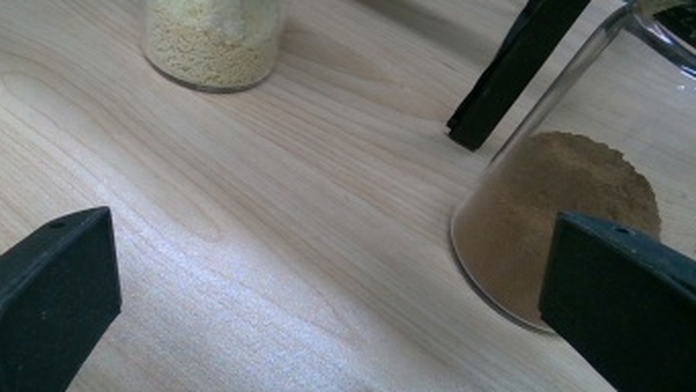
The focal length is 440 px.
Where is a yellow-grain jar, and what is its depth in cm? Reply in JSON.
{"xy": [215, 17], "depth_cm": 15.7}
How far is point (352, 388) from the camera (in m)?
0.114
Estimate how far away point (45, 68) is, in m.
0.166
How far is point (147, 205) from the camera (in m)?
0.137
